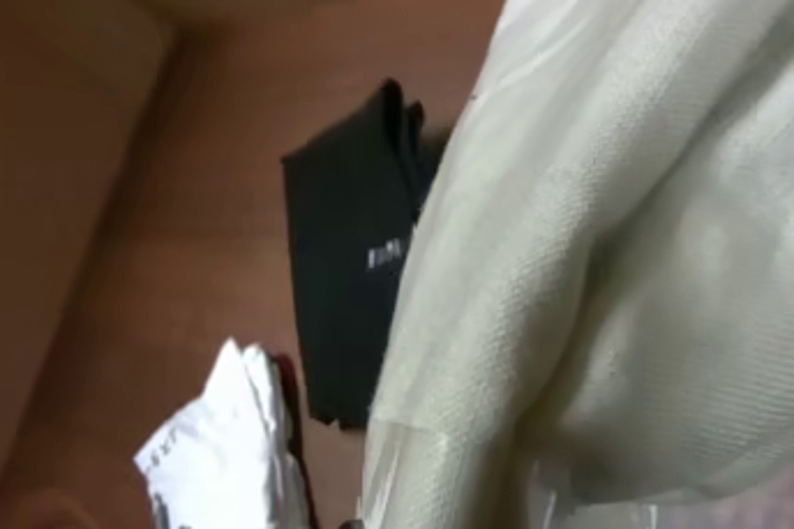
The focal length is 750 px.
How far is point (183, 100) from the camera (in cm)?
86.1
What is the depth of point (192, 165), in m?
0.81
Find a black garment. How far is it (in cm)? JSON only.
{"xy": [358, 176], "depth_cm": 57.4}
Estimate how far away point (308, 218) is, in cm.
60.4
